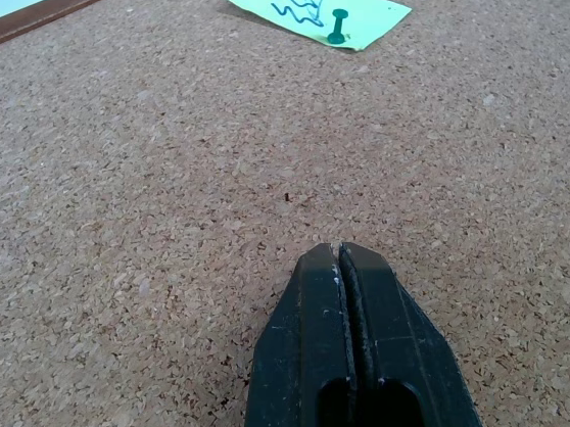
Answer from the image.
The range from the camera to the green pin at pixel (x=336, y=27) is 18.2 centimeters.
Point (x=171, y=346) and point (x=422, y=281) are 6.5 centimeters apart.
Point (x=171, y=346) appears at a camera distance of 9.4 centimeters.
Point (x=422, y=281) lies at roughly 10.5 centimeters from the camera.
